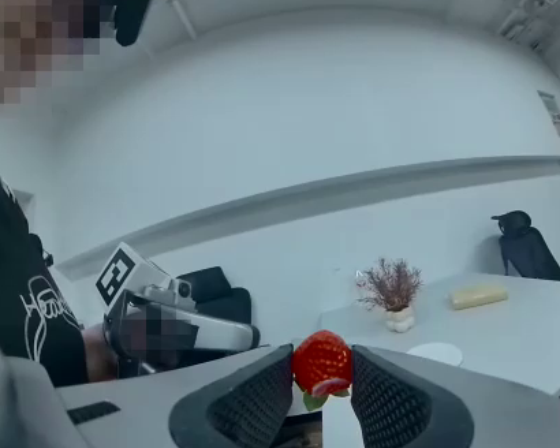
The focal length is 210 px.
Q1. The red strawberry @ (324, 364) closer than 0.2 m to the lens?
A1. yes

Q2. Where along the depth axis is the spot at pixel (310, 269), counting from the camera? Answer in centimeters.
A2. Around 115.5 cm.

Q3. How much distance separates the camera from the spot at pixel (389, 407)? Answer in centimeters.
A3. It's roughly 5.4 cm from the lens.

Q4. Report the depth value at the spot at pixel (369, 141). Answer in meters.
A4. The camera is 1.066 m from the spot at pixel (369, 141).

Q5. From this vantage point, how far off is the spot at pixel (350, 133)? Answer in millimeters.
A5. I'd say 1091 mm.

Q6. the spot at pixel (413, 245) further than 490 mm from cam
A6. yes

